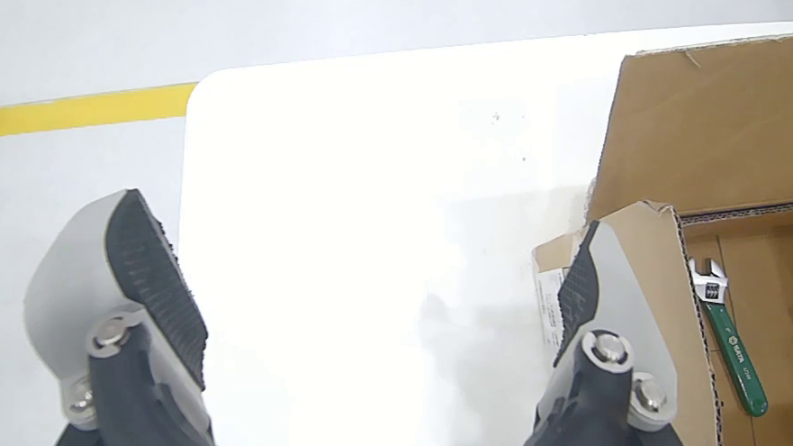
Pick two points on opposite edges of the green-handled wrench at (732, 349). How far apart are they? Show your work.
Physical size ≈ 13.7 cm
Opposite edges: (707, 273), (754, 415)
Apparent size = √((754 - 707)² + (415 - 273)²) = 150 px
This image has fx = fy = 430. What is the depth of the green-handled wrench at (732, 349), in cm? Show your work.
Distance from the camera = focal length × physical size / apparent size = 430 × 13.7 / 150 = 39.3 cm
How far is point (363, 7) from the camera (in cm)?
123.3
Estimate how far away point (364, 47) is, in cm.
121.0
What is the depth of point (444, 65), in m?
0.492
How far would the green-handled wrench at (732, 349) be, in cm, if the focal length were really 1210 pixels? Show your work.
Distance from the camera = focal length × physical size / apparent size = 1210 × 13.7 / 150 = 110.5 cm
